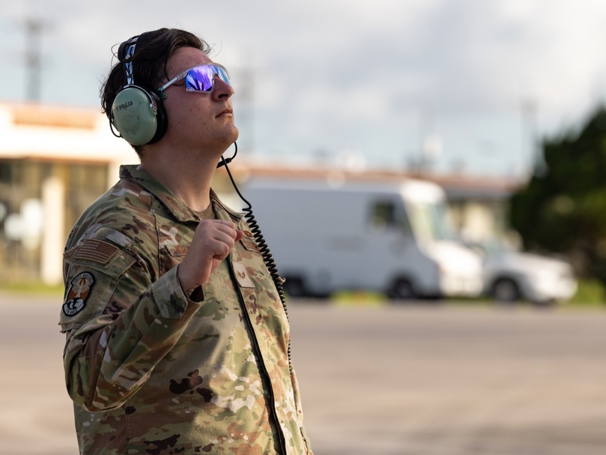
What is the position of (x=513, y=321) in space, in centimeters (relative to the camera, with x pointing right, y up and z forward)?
(411, -183, 2578)

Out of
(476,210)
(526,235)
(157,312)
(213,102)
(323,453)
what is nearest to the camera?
(157,312)

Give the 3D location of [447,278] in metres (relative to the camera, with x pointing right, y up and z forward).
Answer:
(3.47, -1.22, 31.66)

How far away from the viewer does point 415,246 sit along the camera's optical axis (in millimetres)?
32006

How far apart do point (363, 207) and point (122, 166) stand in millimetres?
29671

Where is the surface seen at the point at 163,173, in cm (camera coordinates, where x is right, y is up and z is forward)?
(-32, 12, 304)

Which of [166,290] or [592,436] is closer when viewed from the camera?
[166,290]

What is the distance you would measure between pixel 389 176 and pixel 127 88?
2154 inches

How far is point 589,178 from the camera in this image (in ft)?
126

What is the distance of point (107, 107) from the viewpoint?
330cm

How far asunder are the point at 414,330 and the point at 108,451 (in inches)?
777

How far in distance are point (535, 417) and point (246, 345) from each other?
355 inches

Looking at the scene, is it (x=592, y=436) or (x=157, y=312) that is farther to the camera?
(x=592, y=436)

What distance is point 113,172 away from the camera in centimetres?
4870

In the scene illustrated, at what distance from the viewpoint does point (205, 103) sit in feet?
9.97

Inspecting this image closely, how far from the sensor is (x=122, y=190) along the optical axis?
2.96 meters

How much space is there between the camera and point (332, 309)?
96.2 ft

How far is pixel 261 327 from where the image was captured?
9.88ft

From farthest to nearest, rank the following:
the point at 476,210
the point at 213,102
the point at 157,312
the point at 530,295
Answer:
the point at 476,210 → the point at 530,295 → the point at 213,102 → the point at 157,312

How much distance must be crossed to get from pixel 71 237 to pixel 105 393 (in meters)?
0.42

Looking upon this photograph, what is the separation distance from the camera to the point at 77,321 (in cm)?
272

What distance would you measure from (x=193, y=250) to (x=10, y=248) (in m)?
44.2

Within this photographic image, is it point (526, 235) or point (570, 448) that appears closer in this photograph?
point (570, 448)
